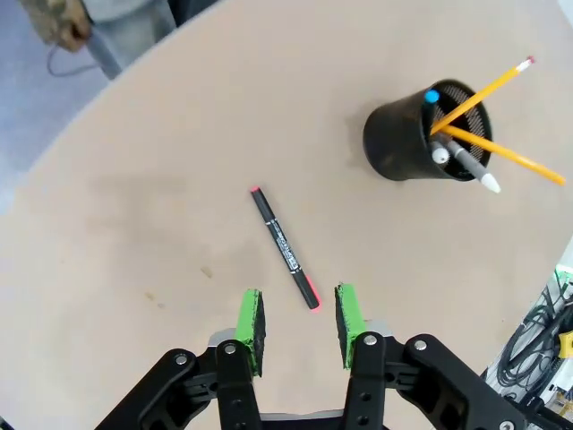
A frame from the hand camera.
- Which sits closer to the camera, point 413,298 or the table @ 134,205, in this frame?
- the table @ 134,205
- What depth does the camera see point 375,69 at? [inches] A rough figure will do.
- around 12 in
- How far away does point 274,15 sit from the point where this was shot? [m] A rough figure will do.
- around 0.28 m
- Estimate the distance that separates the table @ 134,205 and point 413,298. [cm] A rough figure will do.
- around 30 cm
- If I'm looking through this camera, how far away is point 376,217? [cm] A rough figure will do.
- around 32 cm
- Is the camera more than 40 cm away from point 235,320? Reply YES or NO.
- NO
